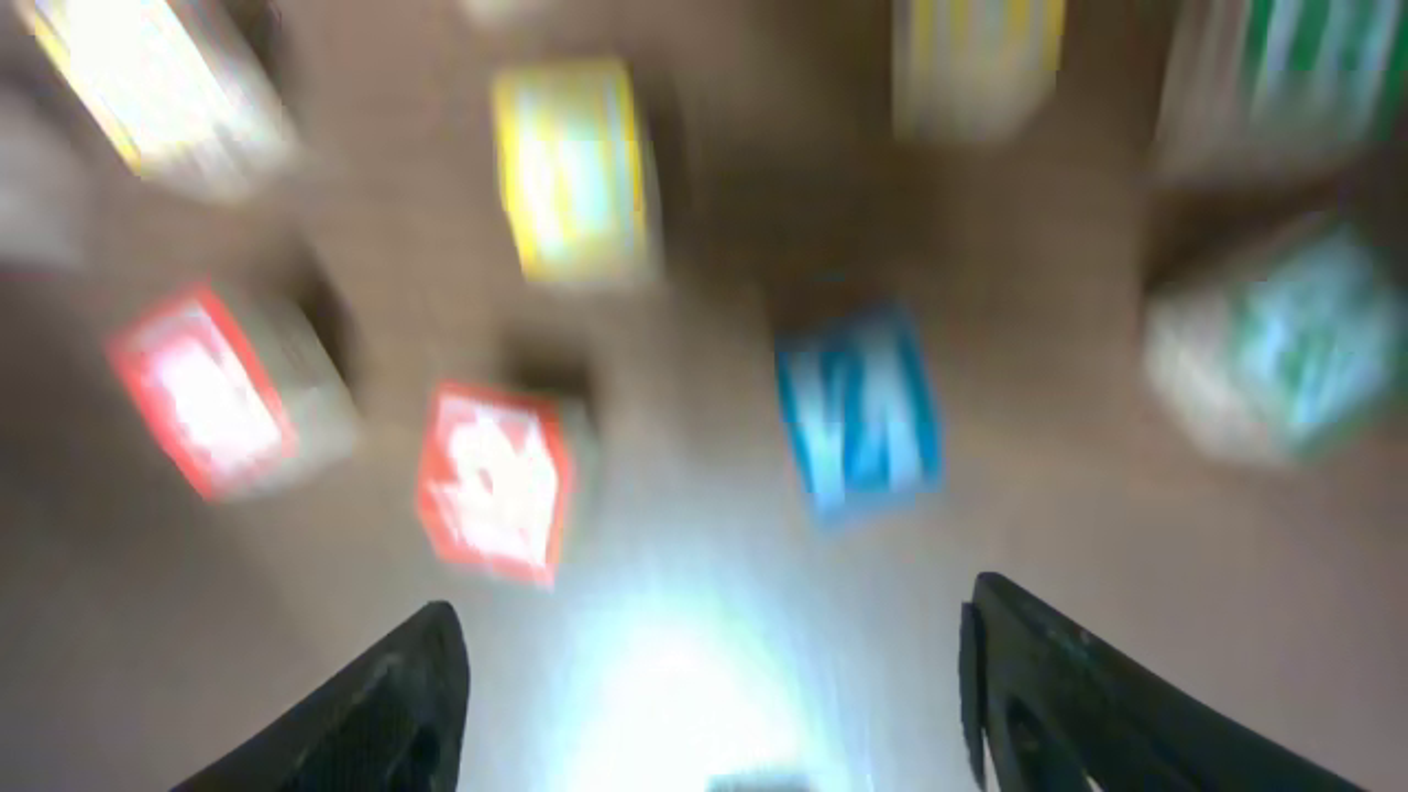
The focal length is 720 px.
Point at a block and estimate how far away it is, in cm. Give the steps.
Location: (852, 381)
Edge pixels: (833, 325), (888, 502)
Size in the image = √((888 − 833)² + (502 − 325)²) = 185 px
Actual size ≈ 3.9 cm
Distance from the camera = focal length × actual size / size in the image = 720 × 3.9 / 185 = 15.2 cm
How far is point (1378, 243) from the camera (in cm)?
16.6
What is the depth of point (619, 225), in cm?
15.4
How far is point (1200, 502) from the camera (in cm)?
17.2
